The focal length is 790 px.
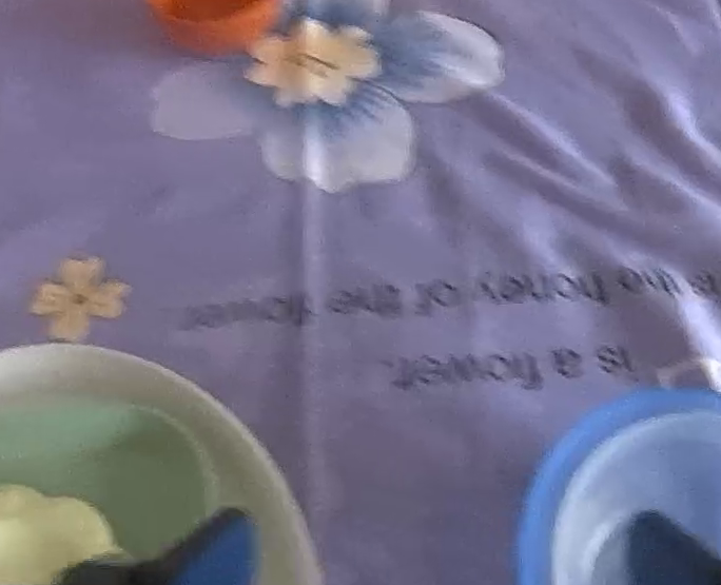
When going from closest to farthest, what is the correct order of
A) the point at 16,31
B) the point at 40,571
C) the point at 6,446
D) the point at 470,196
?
the point at 40,571, the point at 6,446, the point at 470,196, the point at 16,31

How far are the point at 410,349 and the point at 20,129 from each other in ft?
0.735

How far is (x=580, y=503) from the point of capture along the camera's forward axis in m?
0.201

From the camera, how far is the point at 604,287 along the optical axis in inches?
11.51

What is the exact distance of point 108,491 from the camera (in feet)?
0.769

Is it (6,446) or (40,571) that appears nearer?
(40,571)

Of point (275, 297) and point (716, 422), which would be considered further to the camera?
point (275, 297)

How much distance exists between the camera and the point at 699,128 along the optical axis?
1.152ft

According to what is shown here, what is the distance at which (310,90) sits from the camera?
1.191 feet

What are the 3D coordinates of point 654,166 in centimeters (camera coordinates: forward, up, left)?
(33.4, 5.8, -13.1)

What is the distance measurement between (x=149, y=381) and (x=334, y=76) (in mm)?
187

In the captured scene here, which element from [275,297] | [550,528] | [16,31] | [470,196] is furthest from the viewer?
[16,31]

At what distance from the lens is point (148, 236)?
311 mm

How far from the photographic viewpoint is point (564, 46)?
0.386 m

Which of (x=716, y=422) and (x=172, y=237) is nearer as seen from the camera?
(x=716, y=422)

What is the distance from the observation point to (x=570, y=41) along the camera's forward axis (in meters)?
0.389

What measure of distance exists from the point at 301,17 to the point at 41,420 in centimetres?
25.2

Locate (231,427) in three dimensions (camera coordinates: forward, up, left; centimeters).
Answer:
(23.6, -4.1, 4.0)

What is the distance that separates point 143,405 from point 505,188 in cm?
17.2

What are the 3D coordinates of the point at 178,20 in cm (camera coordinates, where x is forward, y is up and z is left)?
(34.7, 12.8, 8.7)

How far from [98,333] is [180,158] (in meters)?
0.093

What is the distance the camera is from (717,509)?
20.8 cm
